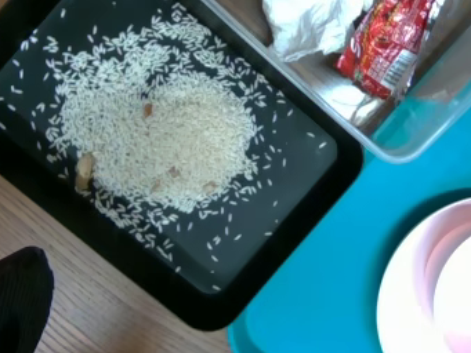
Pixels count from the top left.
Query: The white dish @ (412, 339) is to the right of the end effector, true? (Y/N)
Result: Y
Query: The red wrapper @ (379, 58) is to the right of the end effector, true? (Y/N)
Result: Y
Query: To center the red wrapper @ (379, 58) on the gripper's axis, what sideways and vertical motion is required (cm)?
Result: 8 centimeters right, then 4 centimeters down.
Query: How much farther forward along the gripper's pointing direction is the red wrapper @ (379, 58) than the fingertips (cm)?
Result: 25 centimeters forward.
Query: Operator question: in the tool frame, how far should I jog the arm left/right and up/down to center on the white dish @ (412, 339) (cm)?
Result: 12 centimeters right, then 26 centimeters down.
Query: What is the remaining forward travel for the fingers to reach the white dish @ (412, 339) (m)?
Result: 0.18 meters forward.
